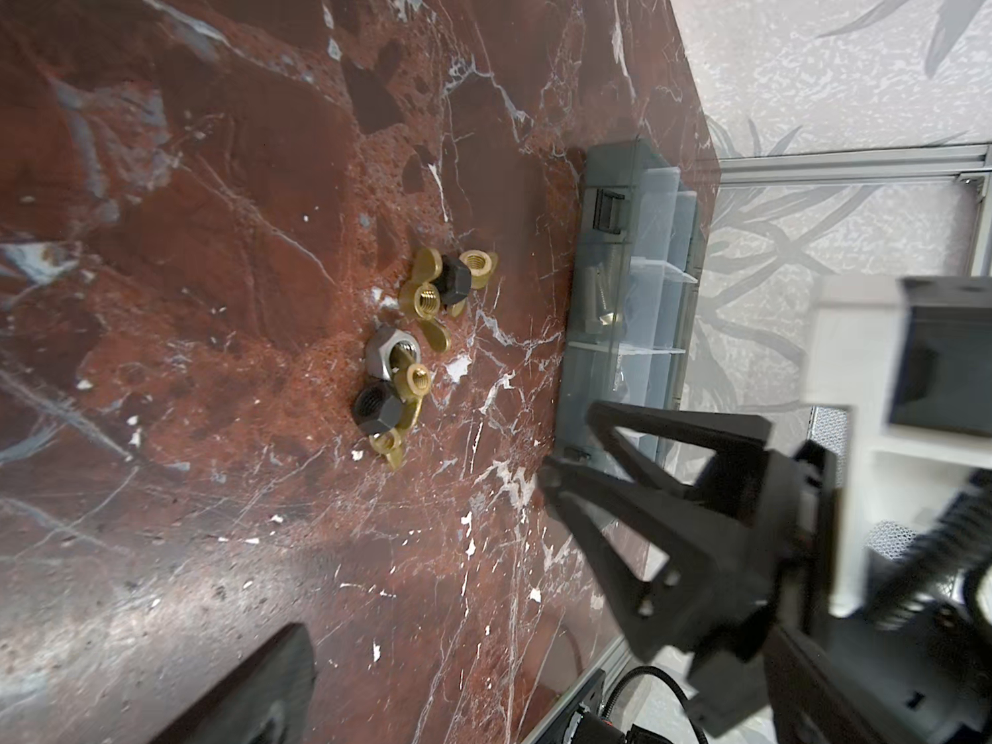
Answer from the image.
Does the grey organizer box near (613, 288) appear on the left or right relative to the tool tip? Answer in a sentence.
I'd say right.
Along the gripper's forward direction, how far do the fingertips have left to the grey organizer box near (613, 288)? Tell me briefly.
0.280 m more.
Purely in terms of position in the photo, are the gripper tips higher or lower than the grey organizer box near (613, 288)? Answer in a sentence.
In the photo, the gripper tips appear lower than the grey organizer box near (613, 288).
